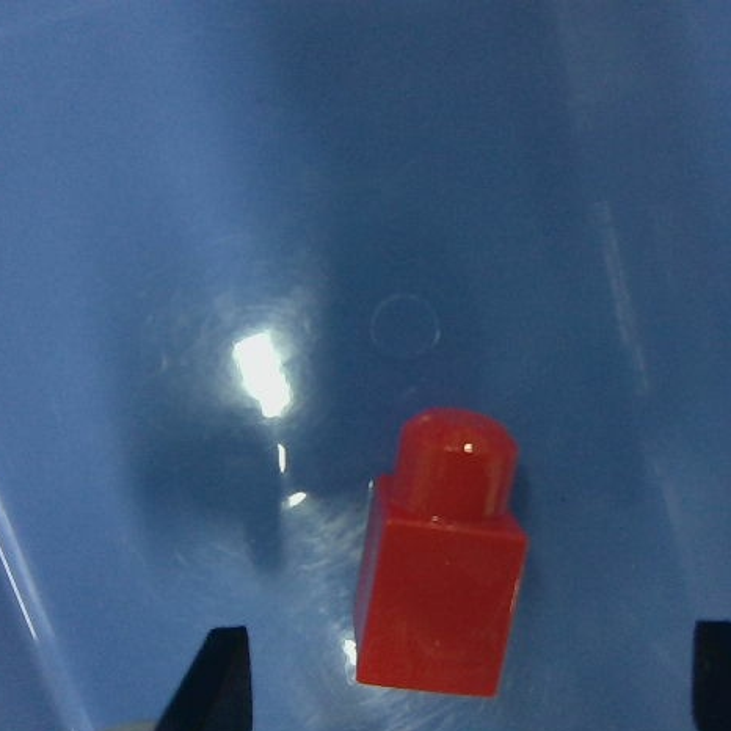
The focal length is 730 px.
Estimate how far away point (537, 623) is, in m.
0.191
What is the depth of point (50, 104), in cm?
15.8
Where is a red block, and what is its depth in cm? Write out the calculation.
Location: (446, 548)
Edge pixels: (423, 689), (467, 411)
Span in pixels = sqrt((467 - 423)**2 + (689 - 411)**2) = 281 px
True span ~ 6.1 cm
Depth = focal length * true span / span in pixels = 730 * 6.1 / 281 = 15.8 cm
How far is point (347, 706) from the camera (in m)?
0.190
